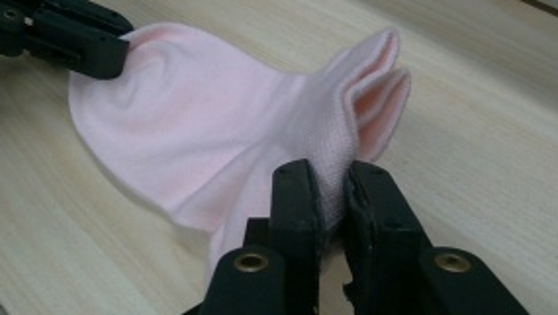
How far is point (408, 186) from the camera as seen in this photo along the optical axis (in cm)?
16.5

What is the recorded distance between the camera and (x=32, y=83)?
0.759ft

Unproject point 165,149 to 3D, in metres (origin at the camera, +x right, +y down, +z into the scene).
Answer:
(-0.049, -0.003, 0.187)

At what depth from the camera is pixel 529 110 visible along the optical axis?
0.555 ft

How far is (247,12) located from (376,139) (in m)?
0.129

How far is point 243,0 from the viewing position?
0.751ft

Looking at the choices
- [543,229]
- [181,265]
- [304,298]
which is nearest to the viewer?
[304,298]

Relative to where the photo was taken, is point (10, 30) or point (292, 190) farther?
point (10, 30)

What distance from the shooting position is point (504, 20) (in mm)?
190

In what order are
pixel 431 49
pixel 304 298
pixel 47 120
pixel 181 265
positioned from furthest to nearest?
pixel 47 120 > pixel 431 49 > pixel 181 265 > pixel 304 298

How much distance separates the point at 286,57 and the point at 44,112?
0.128 meters

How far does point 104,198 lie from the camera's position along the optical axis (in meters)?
0.191

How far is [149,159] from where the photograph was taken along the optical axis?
0.186 meters

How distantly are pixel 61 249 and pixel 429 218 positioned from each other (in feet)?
0.505

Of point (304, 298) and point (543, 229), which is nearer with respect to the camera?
point (304, 298)

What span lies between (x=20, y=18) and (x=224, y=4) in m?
0.096

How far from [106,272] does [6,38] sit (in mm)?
106

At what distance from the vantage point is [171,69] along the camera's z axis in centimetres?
19.8

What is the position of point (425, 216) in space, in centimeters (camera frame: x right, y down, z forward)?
(5.6, 2.2, 15.9)

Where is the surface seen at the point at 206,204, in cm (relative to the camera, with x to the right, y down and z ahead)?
(-2.9, 1.9, 16.9)

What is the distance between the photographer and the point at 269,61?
207 mm

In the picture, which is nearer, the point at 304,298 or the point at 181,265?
the point at 304,298

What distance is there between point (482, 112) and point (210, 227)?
0.120m
